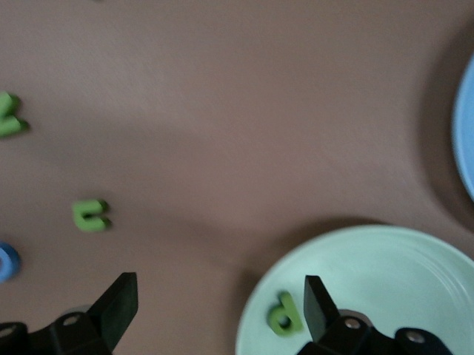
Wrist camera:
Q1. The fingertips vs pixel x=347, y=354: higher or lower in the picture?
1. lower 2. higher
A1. 2

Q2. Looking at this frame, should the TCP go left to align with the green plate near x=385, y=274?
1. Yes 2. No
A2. 2

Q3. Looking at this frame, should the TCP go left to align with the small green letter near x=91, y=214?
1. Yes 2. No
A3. 1

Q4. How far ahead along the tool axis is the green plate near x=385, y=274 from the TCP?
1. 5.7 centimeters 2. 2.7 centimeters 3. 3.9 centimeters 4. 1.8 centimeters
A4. 1

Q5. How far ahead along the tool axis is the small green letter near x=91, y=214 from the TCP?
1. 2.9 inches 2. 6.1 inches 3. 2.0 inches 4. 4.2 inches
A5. 1

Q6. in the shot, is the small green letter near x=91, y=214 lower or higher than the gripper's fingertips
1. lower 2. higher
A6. 2

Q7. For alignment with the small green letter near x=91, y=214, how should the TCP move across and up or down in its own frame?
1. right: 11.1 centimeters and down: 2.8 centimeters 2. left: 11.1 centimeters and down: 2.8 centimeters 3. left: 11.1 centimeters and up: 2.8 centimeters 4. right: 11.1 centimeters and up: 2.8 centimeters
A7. 3

